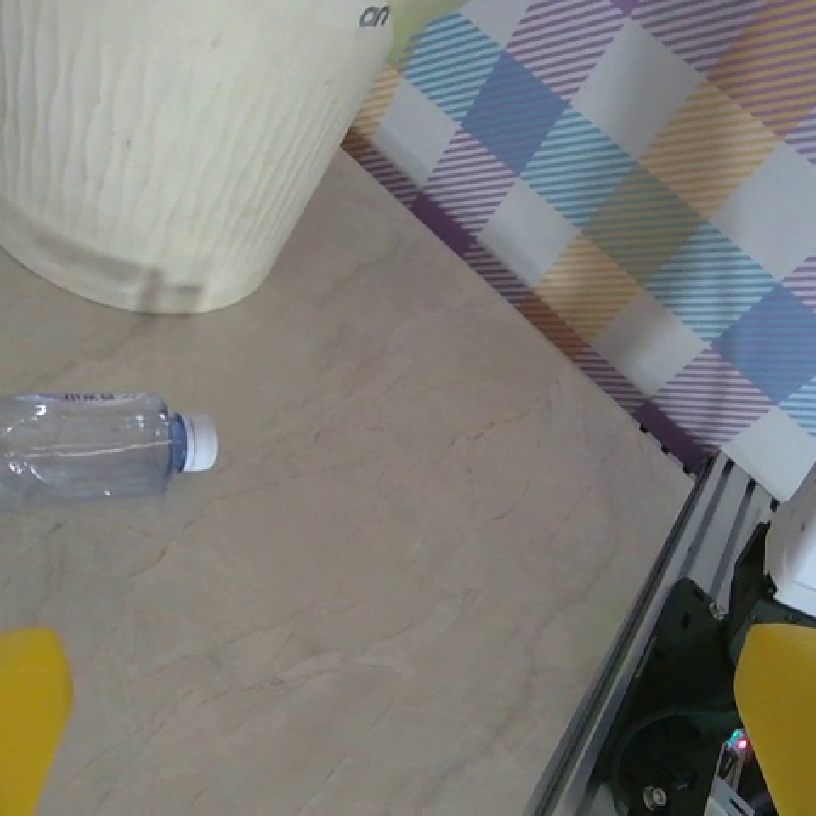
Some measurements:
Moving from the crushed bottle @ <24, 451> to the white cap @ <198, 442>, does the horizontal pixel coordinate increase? Yes
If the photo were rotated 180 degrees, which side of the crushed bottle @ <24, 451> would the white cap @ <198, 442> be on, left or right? Left
